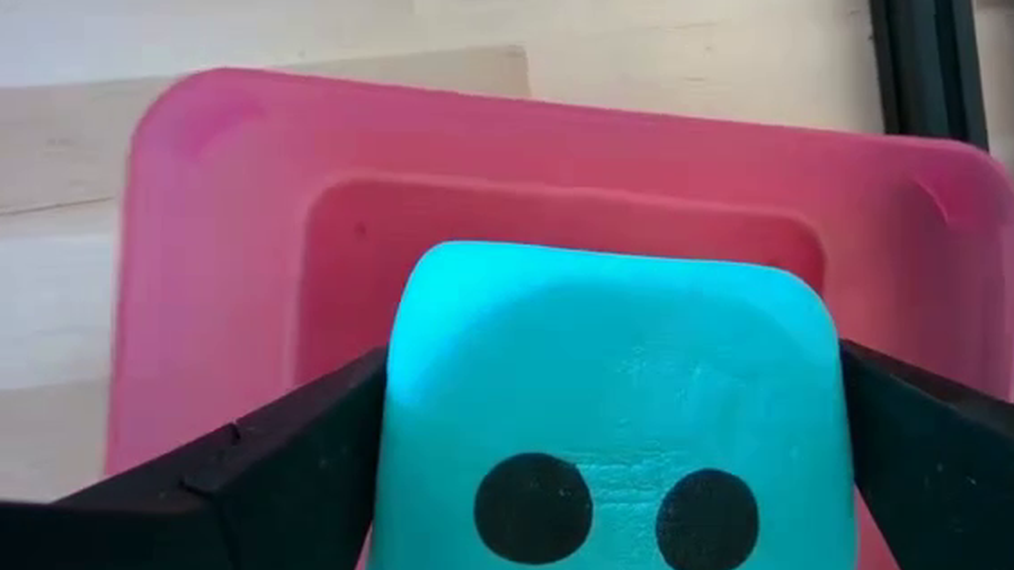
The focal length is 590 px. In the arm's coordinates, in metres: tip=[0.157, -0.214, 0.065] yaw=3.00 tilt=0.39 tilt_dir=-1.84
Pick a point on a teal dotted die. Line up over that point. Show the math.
Teal dotted die: pixel (612, 425)
Going straight down, the gripper lands at: (629, 378)
Offset right in the image ≈ -0.007 m
Offset up in the image ≈ -0.003 m
Image right, in the arm's axes = (cos(yaw), sin(yaw)) = (cos(3.00), sin(3.00)) = (-0.990, 0.141)
Image up, in the arm's axes = (-sin(yaw), cos(yaw)) = (-0.141, -0.990)
Move = offset right × image right + offset up × image up = -0.007 × (-0.990, 0.141) + (-0.003) × (-0.141, -0.990) = (0.007, 0.002) m
New position = tip + move = (0.157, -0.214) + (0.007, 0.002) = (0.164, -0.212) m
Distance to move = √(0.007² + 0.002²) = 0.007 m
Lined up already (within 0.02 m)? 0.007 < 0.02, so yes
